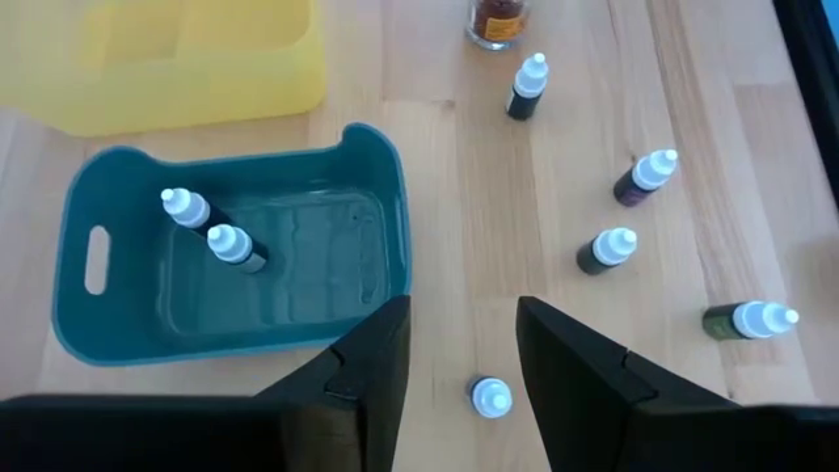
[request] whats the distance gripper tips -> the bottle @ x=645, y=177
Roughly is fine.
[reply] 173 mm
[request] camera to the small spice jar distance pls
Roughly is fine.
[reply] 272 mm
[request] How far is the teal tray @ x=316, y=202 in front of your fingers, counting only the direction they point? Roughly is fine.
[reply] 152 mm
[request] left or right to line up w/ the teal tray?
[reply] left
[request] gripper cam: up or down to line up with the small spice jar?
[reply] up
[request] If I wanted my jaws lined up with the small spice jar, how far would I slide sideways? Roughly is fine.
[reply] right by 36 mm
